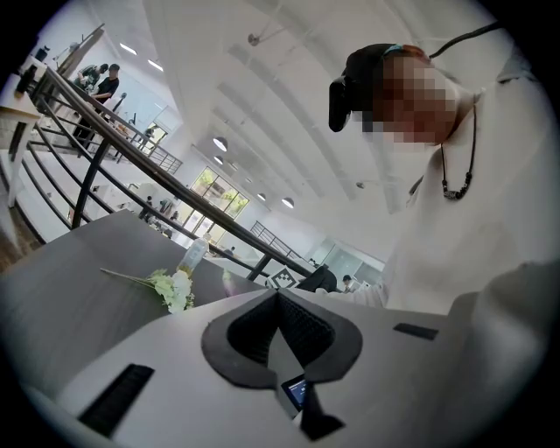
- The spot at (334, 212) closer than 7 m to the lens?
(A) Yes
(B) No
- A
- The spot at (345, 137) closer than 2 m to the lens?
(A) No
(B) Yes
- A
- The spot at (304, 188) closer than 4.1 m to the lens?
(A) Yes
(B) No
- B
